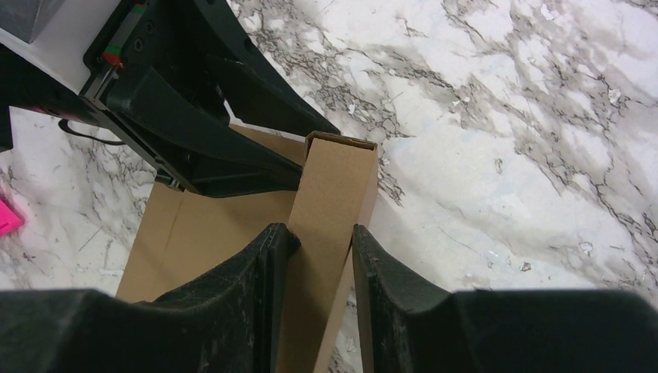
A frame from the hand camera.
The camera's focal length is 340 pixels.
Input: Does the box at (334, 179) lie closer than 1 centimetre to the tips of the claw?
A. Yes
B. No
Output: B. No
